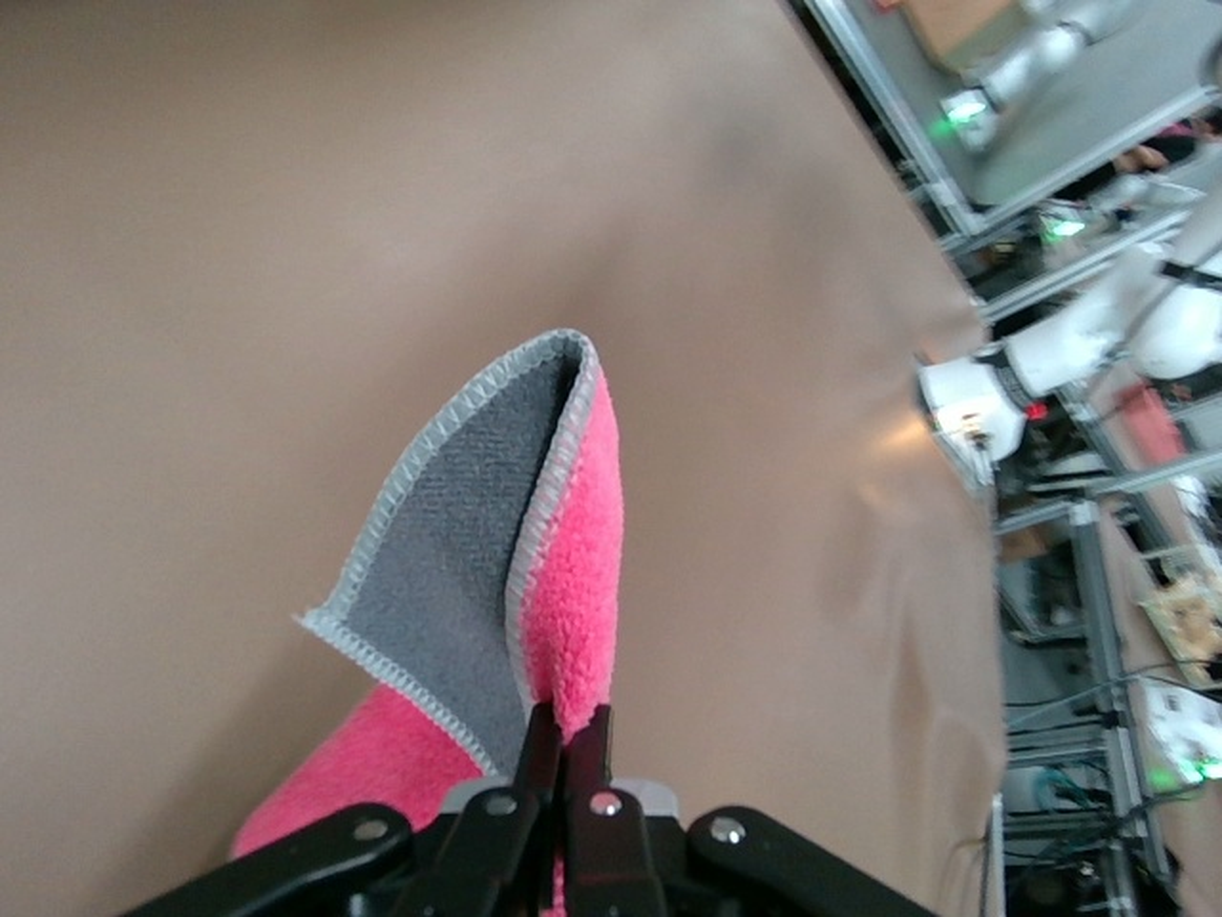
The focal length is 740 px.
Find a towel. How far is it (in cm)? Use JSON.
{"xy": [472, 600], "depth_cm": 17.1}
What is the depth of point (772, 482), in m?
0.80
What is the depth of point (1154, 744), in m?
1.48
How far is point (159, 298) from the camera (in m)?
0.41
